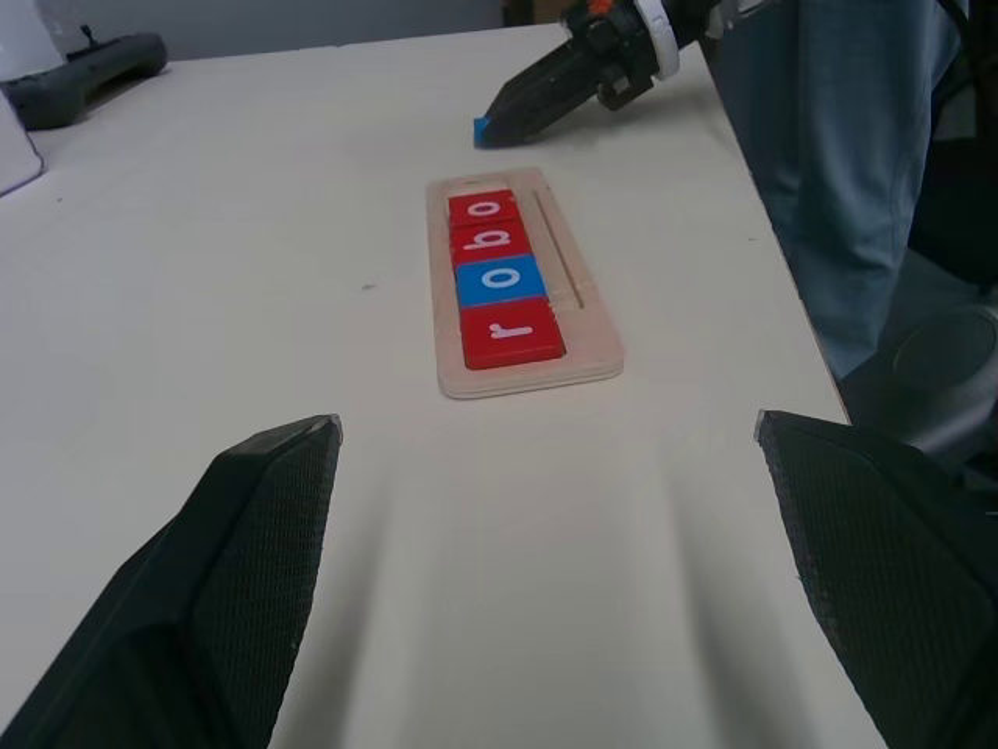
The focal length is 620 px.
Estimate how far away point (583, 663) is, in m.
0.14
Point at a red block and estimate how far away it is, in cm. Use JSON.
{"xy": [510, 334], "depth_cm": 21.5}
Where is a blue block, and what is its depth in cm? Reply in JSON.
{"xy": [510, 280], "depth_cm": 23.9}
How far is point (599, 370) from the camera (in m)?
0.20
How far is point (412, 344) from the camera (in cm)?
22.5
